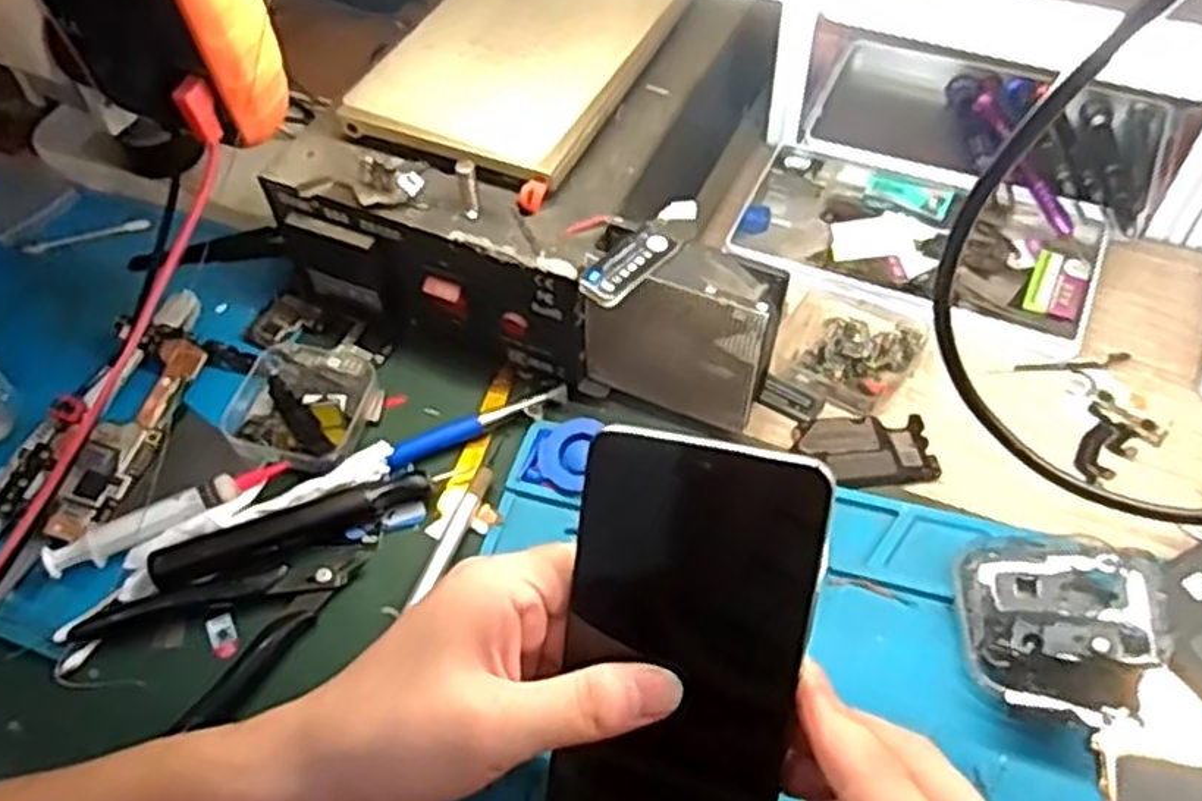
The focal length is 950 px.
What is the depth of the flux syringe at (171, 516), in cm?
42.2
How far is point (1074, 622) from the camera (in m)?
0.345
